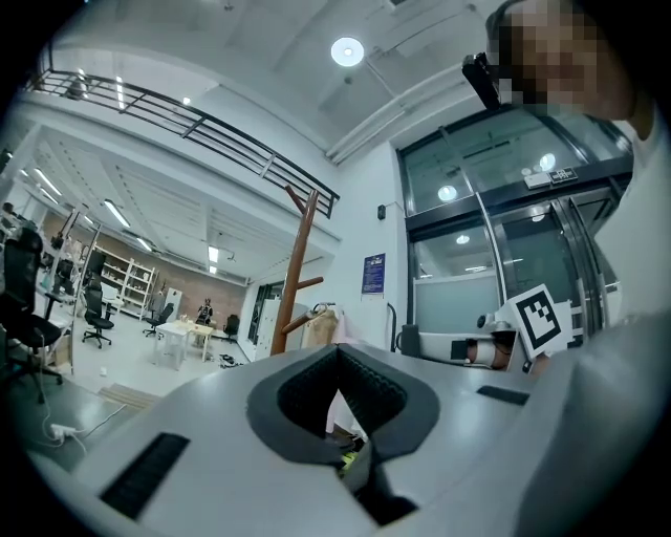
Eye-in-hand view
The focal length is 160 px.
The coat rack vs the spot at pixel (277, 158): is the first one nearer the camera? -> yes
